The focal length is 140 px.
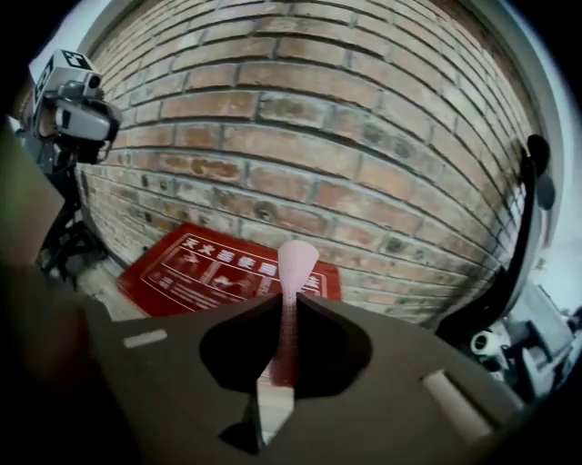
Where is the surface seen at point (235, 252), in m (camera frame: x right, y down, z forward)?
(-0.104, 0.042, 0.242)

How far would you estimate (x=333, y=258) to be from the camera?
0.961 ft

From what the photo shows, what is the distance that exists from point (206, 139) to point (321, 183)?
23.3cm

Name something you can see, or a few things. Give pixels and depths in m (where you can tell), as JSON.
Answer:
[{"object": "brick wall", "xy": [318, 110], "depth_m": 0.177}, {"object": "pink cloth", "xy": [297, 259]}, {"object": "red fire extinguisher box", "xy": [210, 273], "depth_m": 0.191}]

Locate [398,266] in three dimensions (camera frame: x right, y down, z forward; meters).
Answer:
(0.267, 0.094, 0.287)

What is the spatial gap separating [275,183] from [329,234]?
0.144 metres

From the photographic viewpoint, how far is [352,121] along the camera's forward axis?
0.178 m

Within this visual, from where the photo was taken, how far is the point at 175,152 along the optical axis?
0.720ft

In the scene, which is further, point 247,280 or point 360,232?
point 360,232

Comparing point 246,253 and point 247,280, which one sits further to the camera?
point 246,253

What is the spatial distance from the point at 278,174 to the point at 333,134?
114 millimetres

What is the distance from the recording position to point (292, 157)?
0.215m

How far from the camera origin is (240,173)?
0.234 metres

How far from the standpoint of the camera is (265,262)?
24.0 cm

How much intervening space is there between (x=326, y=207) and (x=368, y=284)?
9.60 inches

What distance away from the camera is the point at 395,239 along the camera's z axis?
258 millimetres

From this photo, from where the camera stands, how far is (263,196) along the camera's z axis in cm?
25.0
